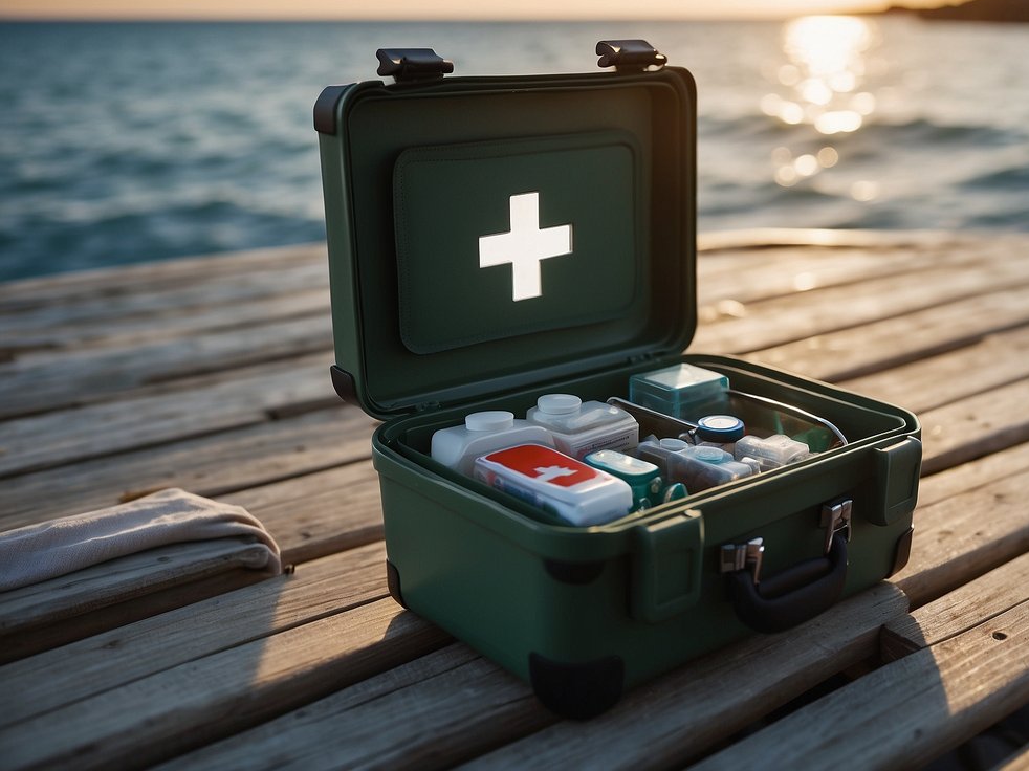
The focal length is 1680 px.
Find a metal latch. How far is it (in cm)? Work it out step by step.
Pixel: (412, 64)
Endpoints: (380, 62), (454, 67)
Apparent size = sqrt((454 - 380)^2 + (67 - 62)^2) = 74 px
Physical size ≈ 4.8 cm
Distance from the camera = focal length * physical size / apparent size = 1680 * 4.8 / 74 = 109.0 cm
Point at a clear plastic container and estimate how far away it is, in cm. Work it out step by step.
Pixel: (556, 484)
Endpoints: (477, 459), (631, 508)
Apparent size = sqrt((631 - 477)^2 + (508 - 459)^2) = 162 px
Physical size ≈ 10.0 cm
Distance from the camera = focal length * physical size / apparent size = 1680 * 10.0 / 162 = 103.7 cm
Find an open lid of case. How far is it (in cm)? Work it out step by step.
Pixel: (505, 223)
Endpoints: (333, 292), (696, 148)
Apparent size = sqrt((696 - 333)^2 + (292 - 148)^2) = 391 px
Physical size ≈ 28.1 cm
Distance from the camera = focal length * physical size / apparent size = 1680 * 28.1 / 391 = 120.7 cm
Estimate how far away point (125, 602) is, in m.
1.132
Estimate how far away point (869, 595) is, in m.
1.169
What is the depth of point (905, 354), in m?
1.739
